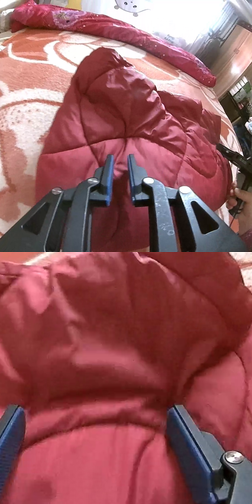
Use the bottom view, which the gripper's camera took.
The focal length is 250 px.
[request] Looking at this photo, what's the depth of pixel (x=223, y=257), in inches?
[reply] 5.2in
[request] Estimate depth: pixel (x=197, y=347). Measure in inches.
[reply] 5.3in
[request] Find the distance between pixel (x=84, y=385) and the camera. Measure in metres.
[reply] 0.131m
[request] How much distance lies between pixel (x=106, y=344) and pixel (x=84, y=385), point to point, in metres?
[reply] 0.025m
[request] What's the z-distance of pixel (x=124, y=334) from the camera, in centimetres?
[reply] 13.7cm
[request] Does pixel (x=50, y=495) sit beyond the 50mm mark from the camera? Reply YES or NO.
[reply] YES
